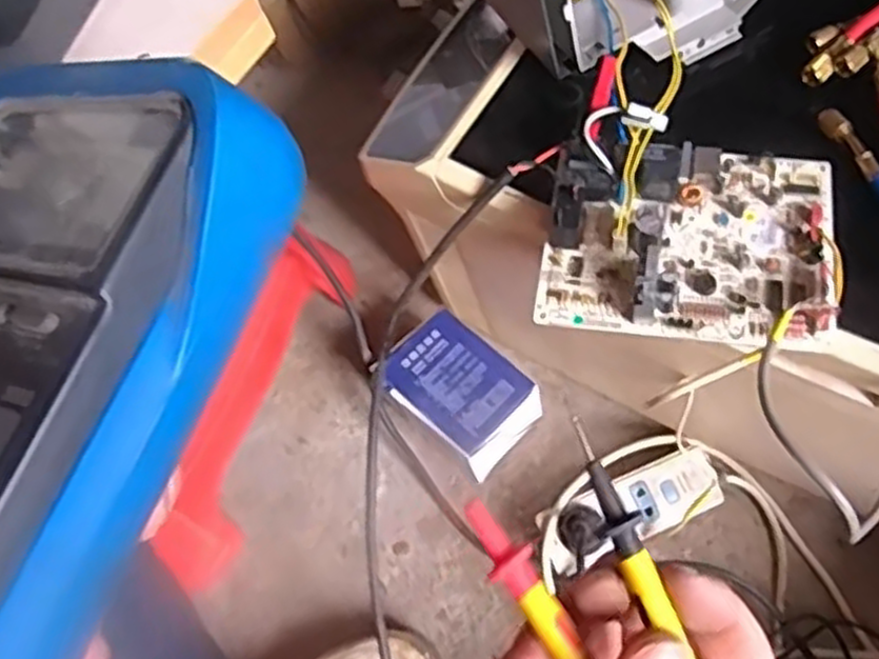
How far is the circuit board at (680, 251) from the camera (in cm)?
46.4
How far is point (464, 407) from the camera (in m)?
0.671
